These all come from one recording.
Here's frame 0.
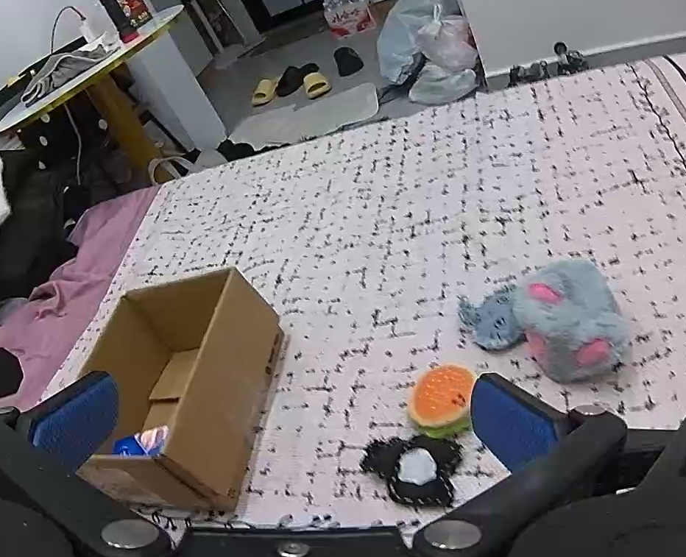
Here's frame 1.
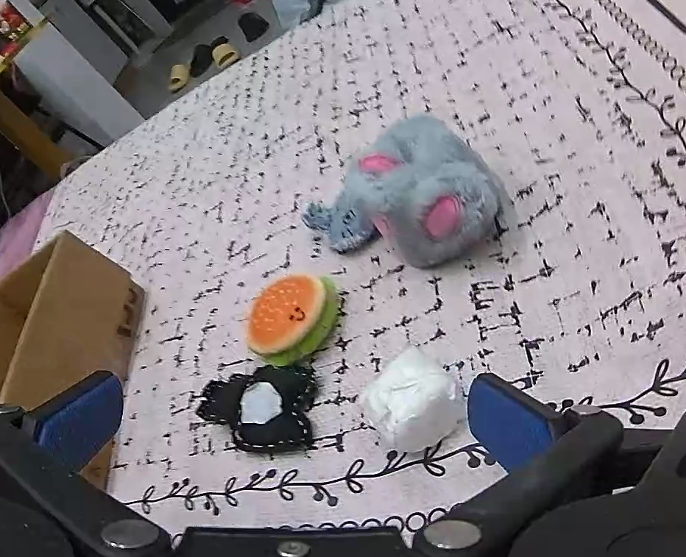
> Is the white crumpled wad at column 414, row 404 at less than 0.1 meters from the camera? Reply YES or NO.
NO.
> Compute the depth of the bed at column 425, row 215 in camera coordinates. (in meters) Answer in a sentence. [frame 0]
Looking through the camera, the bed at column 425, row 215 is about 0.61 meters away.
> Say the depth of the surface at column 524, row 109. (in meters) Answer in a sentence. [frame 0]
The camera sees the surface at column 524, row 109 at a depth of 0.68 meters.
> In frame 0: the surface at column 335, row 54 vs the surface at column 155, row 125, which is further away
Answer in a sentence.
Checking the surface at column 335, row 54 against the surface at column 155, row 125, the farther from the camera turns out to be the surface at column 335, row 54.
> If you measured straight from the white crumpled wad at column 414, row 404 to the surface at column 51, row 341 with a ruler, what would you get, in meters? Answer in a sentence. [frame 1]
The distance of the white crumpled wad at column 414, row 404 from the surface at column 51, row 341 is about 0.27 meters.
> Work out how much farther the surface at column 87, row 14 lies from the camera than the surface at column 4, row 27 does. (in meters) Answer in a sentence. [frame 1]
The surface at column 87, row 14 is farther from the camera than the surface at column 4, row 27 by 1.73 meters.
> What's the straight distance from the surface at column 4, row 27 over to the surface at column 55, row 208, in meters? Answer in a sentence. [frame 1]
The actual distance between the surface at column 4, row 27 and the surface at column 55, row 208 is close to 0.64 meters.
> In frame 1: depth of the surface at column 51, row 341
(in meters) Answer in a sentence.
The camera is separated from the surface at column 51, row 341 by 0.36 meters.
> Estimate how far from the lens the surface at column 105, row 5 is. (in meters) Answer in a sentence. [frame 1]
The camera is separated from the surface at column 105, row 5 by 2.91 meters.
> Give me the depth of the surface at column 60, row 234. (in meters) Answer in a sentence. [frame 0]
Relative to the camera, the surface at column 60, row 234 sits at a depth of 1.00 meters.
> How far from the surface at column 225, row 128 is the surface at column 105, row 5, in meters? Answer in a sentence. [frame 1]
Going straight from the surface at column 105, row 5 to the surface at column 225, row 128 covers 3.06 meters.
